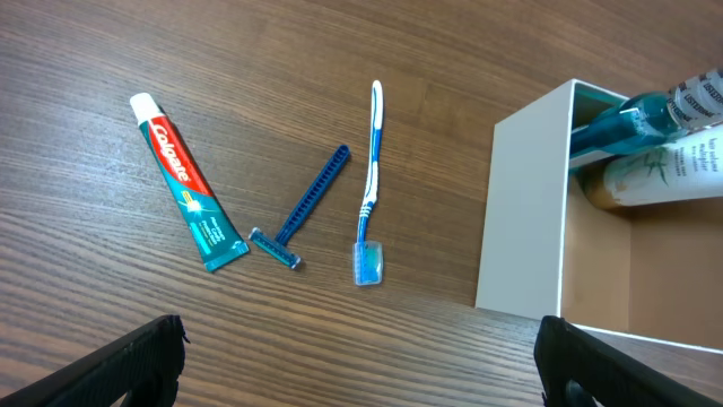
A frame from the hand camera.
> Does the Colgate toothpaste tube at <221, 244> lie on the left-hand or right-hand side of the gripper? Answer in a sentence.
To line up with the Colgate toothpaste tube, the gripper must shift left.
> what's the forward distance to the Colgate toothpaste tube from the fingertips along the tool axis
Answer in a sentence.
Looking down the gripper's axis, the fingertips are behind the Colgate toothpaste tube by 0.171 meters.
> How far left or right should I steer the arm to line up with the blue-and-white toothbrush? Answer in a sentence.
Taken left-right from the claw, the blue-and-white toothbrush is located 0.005 meters to the right.
> What horizontal-and-vertical displacement aligns the gripper with the blue mouthwash bottle? Answer in a sentence.
Along its own axes, the gripper should go toward the blue mouthwash bottle by 0.198 meters to the right and 0.017 meters up.
> how much distance between gripper fingers and the blue disposable razor at <275, 247>
Reply in plain English.
Straight-line range from the fingertips to the blue disposable razor at <275, 247>: 0.210 meters.
> How far forward of the tool tip is the blue mouthwash bottle, along the tool axis? Answer in a sentence.
The blue mouthwash bottle lies ahead of the gripper tips, along the gripper axis, by 0.174 meters.
